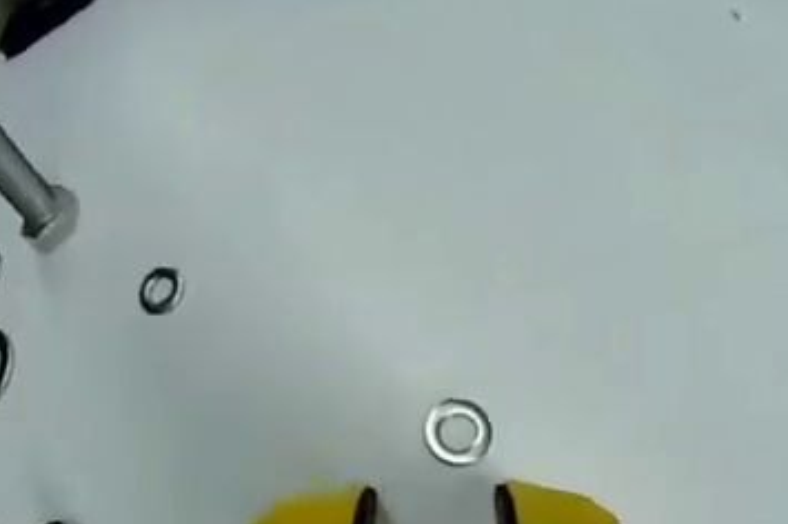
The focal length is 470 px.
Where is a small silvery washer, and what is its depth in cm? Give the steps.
Position in the image: (458, 434)
Endpoints: (426, 426), (491, 440)
Apparent size = √((491 − 426)² + (440 − 426)²) = 66 px
Actual size ≈ 2.1 cm
Depth = focal length × actual size / apparent size = 470 × 2.1 / 66 = 15.0 cm
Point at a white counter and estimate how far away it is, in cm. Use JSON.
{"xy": [604, 103], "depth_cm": 20.8}
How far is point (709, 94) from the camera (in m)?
0.217
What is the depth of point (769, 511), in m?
0.116
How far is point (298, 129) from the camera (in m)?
0.200
